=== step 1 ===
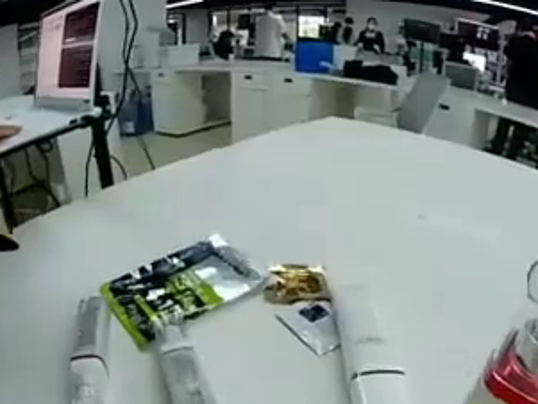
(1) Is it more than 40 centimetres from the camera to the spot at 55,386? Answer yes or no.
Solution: No.
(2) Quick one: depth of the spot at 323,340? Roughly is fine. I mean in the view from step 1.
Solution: 31 centimetres.
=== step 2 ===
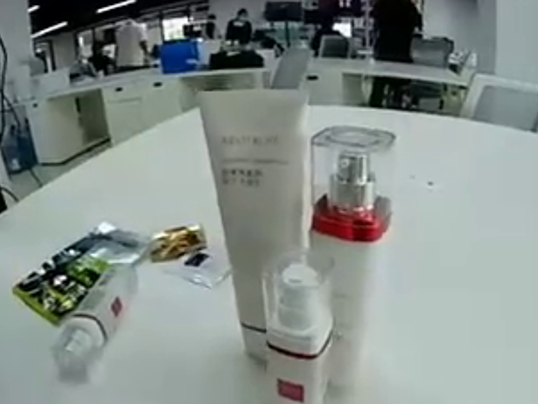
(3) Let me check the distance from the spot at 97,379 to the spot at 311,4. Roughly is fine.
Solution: 601 centimetres.
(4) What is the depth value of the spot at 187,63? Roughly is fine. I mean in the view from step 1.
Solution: 364 centimetres.
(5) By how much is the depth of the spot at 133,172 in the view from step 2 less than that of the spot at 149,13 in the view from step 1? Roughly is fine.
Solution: 374 centimetres.
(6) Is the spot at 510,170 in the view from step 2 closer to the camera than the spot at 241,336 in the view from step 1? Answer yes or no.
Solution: No.
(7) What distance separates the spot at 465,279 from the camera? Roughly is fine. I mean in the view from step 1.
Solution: 39 centimetres.
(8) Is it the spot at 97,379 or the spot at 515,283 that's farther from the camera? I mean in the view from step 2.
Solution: The spot at 515,283.
